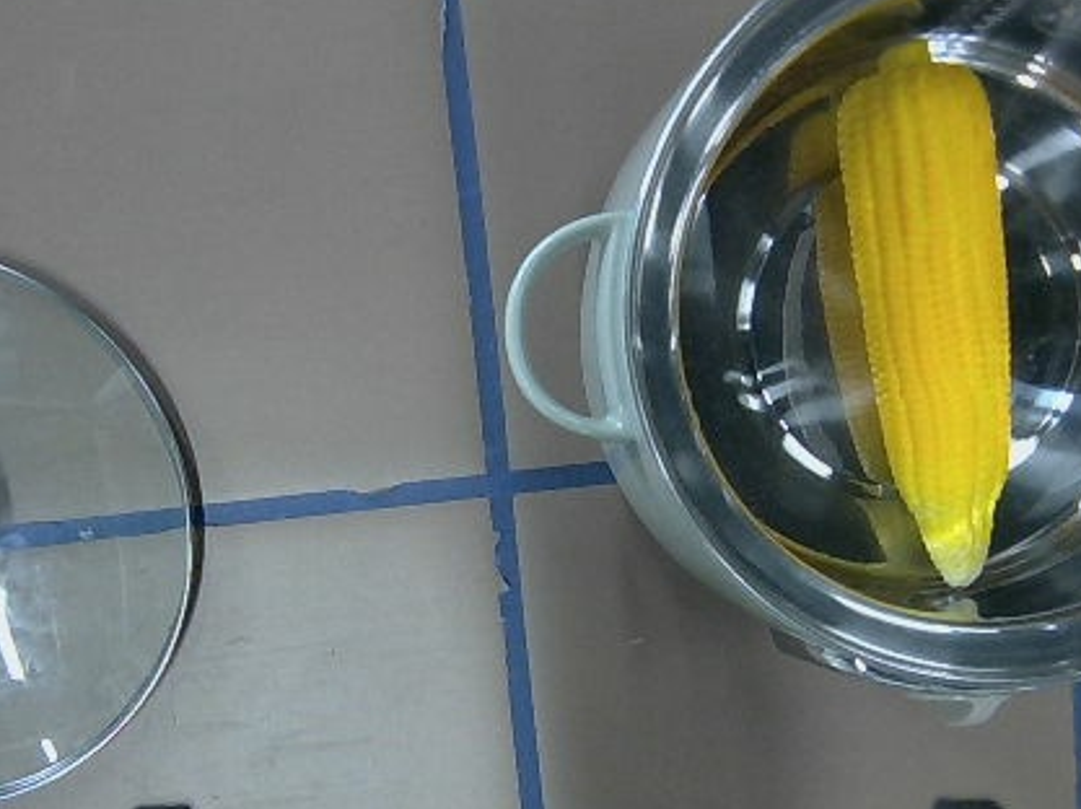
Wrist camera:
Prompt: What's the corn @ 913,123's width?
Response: 4.7 cm.

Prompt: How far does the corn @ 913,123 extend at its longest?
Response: 18.6 cm.

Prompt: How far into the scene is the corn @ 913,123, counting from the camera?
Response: 41.0 cm.

